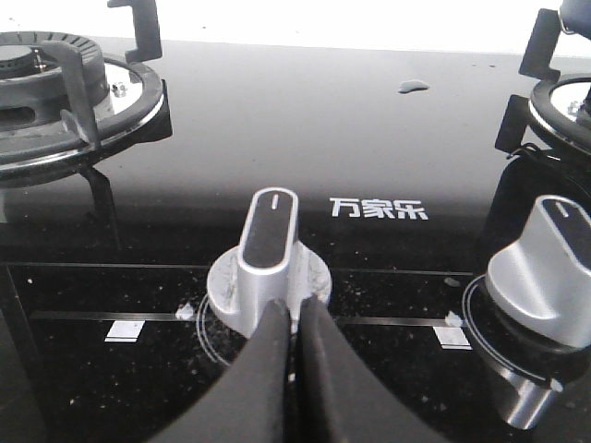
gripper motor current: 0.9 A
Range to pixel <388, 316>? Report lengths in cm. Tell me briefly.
I'd estimate 18 cm.
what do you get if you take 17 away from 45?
45 minus 17 is 28.
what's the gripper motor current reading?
0.9 A
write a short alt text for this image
a glossy black gas stove with silver control knobs, seen up close.
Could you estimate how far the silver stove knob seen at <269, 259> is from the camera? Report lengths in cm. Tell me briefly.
Around 13 cm.
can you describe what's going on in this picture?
it's a close-up of a shiny black cooktop with parts of two burners near the top corners. two silver knobs with dark tops sit toward the front, and there's some white chinese lettering on the surface. a dark, blurry shape pokes up from the bottom edge in front of one of the knobs.
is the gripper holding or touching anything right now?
doesn't look like it's holding anything
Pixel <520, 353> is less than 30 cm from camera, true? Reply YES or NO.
YES.
